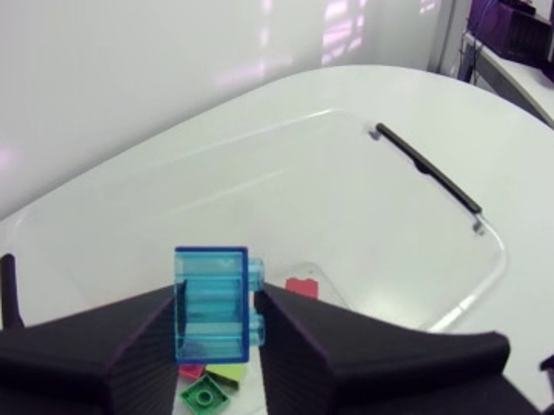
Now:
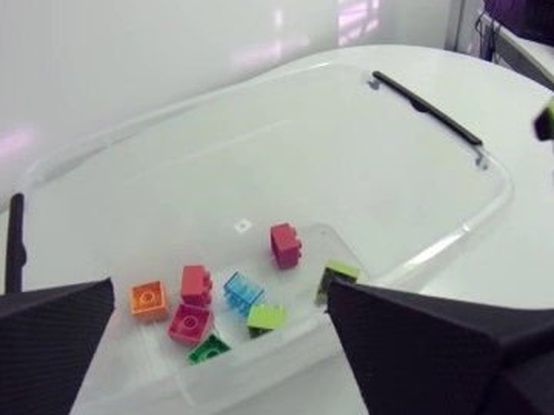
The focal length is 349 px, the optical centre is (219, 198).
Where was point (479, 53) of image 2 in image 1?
[458, 71]
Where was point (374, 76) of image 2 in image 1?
[377, 128]
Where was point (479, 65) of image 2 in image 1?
[462, 88]
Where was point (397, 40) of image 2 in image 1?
[380, 59]
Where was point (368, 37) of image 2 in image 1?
[351, 56]
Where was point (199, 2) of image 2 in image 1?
[185, 19]
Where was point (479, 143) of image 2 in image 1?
[478, 211]
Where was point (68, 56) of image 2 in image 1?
[48, 74]
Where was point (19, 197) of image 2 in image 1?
[9, 257]
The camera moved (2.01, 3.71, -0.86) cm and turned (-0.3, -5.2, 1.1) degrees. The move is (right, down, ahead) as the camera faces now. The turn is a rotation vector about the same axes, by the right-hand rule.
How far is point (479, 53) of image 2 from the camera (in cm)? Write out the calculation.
In image 1: (458, 71)
Lens distortion: too large to triangulate
Depth by eye ≈ 107.4 cm
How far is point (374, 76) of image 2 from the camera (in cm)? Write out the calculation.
In image 1: (377, 128)
Lens distortion: too large to triangulate
Depth by eye ≈ 23.8 cm
